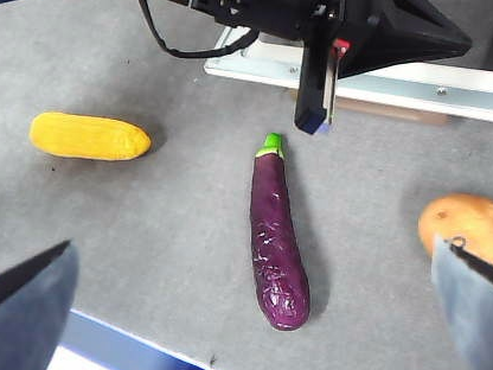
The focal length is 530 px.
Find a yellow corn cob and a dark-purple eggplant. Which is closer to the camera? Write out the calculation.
Yellow corn cob: at (89, 135), depth ~ 50.7 cm
Dark-purple eggplant: at (276, 236), depth ~ 41.4 cm
Depths: 41.4 < 50.7
Answer: dark-purple eggplant
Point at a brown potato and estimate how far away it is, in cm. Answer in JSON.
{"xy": [478, 236], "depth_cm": 35.4}
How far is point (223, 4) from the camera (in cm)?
26.1
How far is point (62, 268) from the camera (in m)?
0.12
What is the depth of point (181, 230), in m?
0.48
